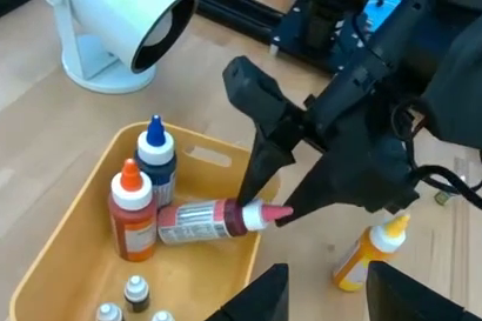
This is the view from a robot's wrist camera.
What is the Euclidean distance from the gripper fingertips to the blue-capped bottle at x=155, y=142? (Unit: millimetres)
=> 227 millimetres.
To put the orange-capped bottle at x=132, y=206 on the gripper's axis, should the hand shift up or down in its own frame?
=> Down.
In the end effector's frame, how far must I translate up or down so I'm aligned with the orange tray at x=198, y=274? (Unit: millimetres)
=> 115 millimetres down.
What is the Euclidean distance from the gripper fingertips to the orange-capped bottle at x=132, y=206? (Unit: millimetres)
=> 209 millimetres.
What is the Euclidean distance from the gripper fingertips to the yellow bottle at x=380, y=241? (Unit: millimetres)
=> 240 millimetres.
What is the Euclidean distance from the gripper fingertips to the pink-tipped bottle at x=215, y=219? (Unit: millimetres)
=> 225 millimetres.
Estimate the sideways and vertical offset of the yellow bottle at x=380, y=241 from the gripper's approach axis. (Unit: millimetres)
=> 68 millimetres right, 83 millimetres down.
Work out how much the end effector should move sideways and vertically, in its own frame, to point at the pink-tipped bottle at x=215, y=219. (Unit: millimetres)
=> 75 millimetres left, 57 millimetres down.
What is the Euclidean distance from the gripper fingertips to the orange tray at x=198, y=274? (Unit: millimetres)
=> 262 millimetres.
